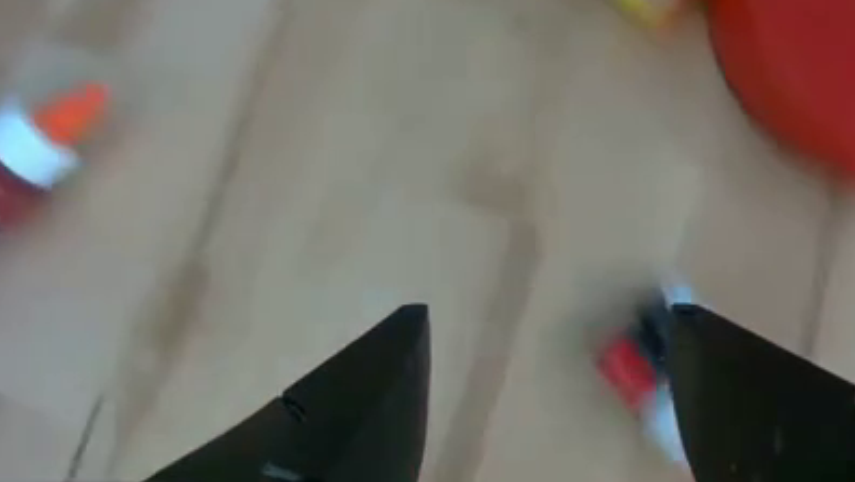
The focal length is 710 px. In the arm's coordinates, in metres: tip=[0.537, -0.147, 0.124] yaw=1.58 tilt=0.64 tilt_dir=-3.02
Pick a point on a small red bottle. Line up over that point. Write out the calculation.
Small red bottle: pixel (642, 368)
Spot straight below the gripper: (563, 386)
Gap right in the image: about 0.024 m
Gap up in the image: about 0.005 m
Image right, in the arm's axes = (cos(yaw), sin(yaw)) = (cos(1.58), sin(1.58)) = (-0.009, 1.000)
Image up, in the arm's axes = (-sin(yaw), cos(yaw)) = (-1.000, -0.009)
Move = gap right * image right + gap up * image up = 0.024 * (-0.009, 1.000) + 0.005 * (-1.000, -0.009) = (-0.005, 0.024) m
New position = tip + move = (0.537, -0.147) + (-0.005, 0.024) = (0.532, -0.123) m
Distance to move = sqrt((-0.005)^2 + 0.024^2) = 0.025 m
Lined up before moving (within 0.02 m)? 0.025 >= 0.02, so no
